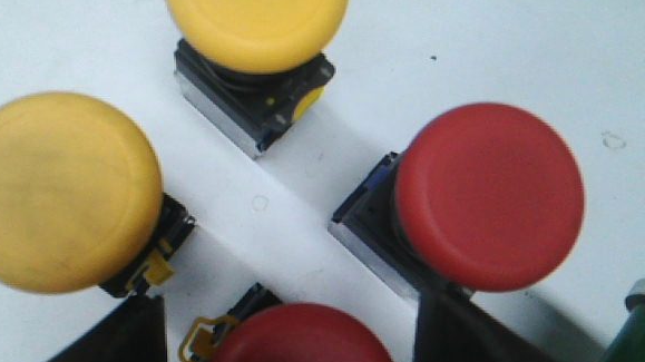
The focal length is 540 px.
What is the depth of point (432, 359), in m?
0.113
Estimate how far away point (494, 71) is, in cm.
19.6
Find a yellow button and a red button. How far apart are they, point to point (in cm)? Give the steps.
Yellow button: pixel (57, 182), depth ~ 10.1 cm
Red button: pixel (490, 185), depth ~ 10.9 cm
Offset in the image plane ~ 8.2 cm
Depth offset = 10.9 - 10.1 = 0.8 cm
Distance = sqrt(offset in the image plane**2 + depth offset**2) = sqrt(8.2**2 + 0.8**2) = 8.2 cm
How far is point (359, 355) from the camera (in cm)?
10.1
